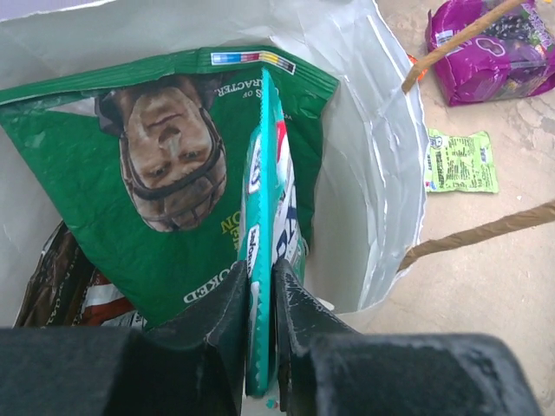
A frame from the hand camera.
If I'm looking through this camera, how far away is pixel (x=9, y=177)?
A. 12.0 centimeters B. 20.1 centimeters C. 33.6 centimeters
B. 20.1 centimeters
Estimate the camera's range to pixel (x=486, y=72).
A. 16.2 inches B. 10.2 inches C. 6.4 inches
A. 16.2 inches
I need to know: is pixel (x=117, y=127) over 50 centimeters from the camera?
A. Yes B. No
B. No
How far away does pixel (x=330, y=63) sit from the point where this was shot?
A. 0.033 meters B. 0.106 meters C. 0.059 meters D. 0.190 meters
D. 0.190 meters
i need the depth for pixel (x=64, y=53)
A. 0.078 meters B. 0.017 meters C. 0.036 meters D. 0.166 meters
D. 0.166 meters
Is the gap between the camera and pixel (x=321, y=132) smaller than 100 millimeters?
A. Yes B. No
B. No
